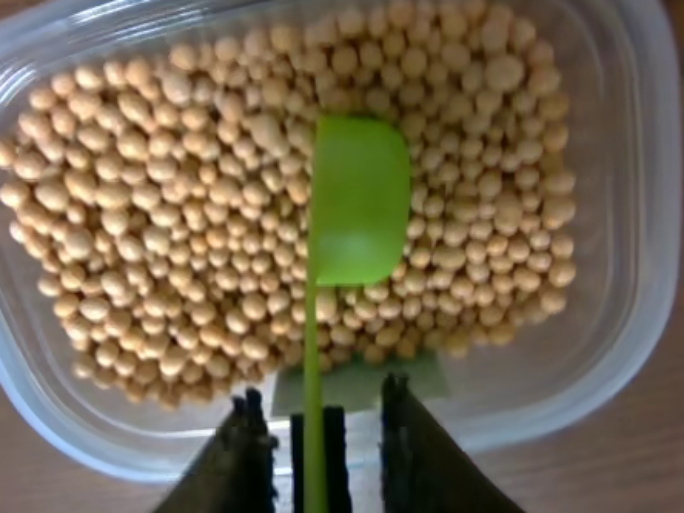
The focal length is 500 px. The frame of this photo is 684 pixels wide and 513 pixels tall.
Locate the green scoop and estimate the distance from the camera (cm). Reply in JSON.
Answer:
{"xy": [358, 199], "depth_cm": 11.8}

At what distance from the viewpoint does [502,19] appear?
0.12 metres

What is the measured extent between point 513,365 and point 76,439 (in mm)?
116

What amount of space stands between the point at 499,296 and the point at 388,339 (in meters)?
0.03

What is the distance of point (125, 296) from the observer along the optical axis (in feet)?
0.43

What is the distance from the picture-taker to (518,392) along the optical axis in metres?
0.13

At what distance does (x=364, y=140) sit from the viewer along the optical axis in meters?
0.12

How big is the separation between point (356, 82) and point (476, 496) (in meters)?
0.10

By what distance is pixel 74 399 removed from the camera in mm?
128

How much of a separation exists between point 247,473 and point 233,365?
7.4 centimetres

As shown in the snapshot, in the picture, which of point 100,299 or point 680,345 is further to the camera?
point 680,345

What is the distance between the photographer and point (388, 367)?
0.468 ft

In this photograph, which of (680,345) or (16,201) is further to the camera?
(680,345)

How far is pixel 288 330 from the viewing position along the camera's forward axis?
0.14 meters

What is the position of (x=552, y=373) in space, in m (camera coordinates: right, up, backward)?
(0.051, -0.028, -0.124)

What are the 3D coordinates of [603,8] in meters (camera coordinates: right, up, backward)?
(0.050, 0.047, -0.098)

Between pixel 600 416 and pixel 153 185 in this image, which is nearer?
pixel 153 185

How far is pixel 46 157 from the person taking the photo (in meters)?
0.12
